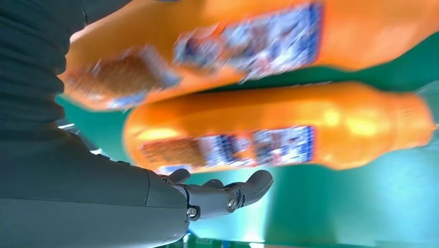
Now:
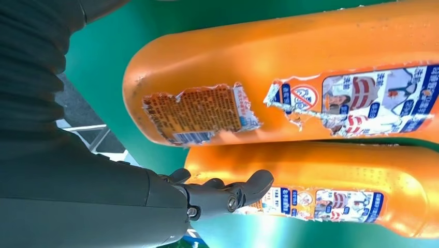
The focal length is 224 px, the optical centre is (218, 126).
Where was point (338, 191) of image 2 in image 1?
[272, 131]
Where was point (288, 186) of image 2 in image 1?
[226, 133]
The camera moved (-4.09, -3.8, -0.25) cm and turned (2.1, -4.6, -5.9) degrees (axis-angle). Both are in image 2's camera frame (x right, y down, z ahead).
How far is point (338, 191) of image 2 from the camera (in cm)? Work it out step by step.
Match in image 1: (272, 131)
Lens distortion: small
Corrected for the turn = (272, 131) rotated by (-2.1, 4.6, 5.9) degrees = (290, 146)
Disparity in x = 290 - 338 = -48 px
Pixels from centre = 290 - 218 = 72 px
Depth = (focal length * move right - pixels from centre * move ahead) / disparity = (224 * (-4.09) - 72 * (-0.25)) / (-48) = (-916.16 - (-18)) / (-48) = -898.16 / (-48) = 18.7 cm
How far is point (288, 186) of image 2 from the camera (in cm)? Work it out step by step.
Match in image 1: (226, 133)
Lens distortion: small
Corrected for the turn = (226, 133) rotated by (-2.1, 4.6, 5.9) degrees = (243, 143)
Disparity in x = 243 - 288 = -45 px
Pixels from centre = 243 - 218 = 25 px
Depth = (focal length * move right - pixels from centre * move ahead) / disparity = (224 * (-4.09) - 25 * (-0.25)) / (-45) = (-916.16 - (-6.25)) / (-45) = -909.91 / (-45) = 20.2 cm
